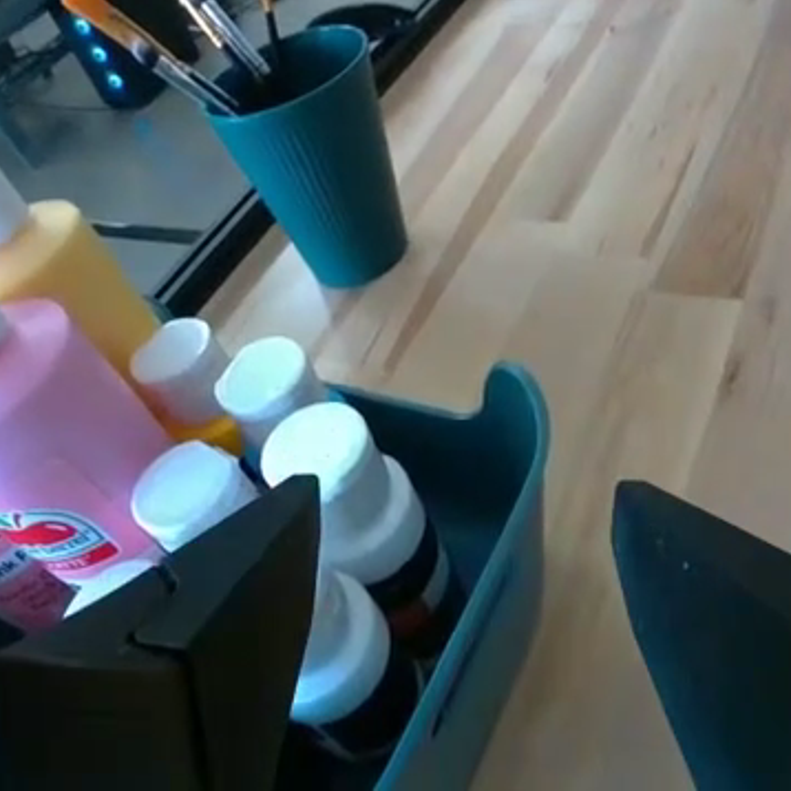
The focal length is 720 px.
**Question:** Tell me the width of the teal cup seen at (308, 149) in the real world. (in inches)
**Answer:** about 2.7 in

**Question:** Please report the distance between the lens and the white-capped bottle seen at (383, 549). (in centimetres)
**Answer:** about 17.9 cm

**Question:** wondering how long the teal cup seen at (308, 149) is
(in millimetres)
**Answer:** about 120 mm

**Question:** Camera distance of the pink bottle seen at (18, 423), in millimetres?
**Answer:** about 156 mm

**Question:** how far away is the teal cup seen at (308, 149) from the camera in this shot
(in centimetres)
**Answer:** about 31.1 cm

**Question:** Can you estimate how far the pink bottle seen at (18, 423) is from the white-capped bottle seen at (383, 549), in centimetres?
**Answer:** about 8.9 cm

